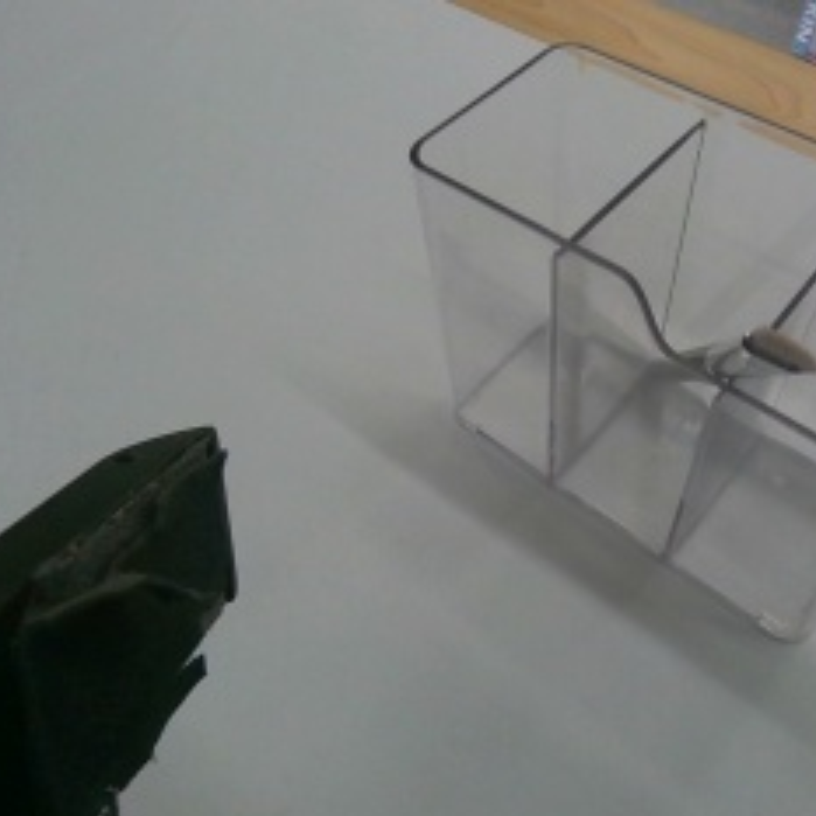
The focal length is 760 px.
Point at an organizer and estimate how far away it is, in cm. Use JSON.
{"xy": [789, 320], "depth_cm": 16.8}
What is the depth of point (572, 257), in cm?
15.0
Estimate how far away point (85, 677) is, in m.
0.063
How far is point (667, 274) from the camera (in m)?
0.216
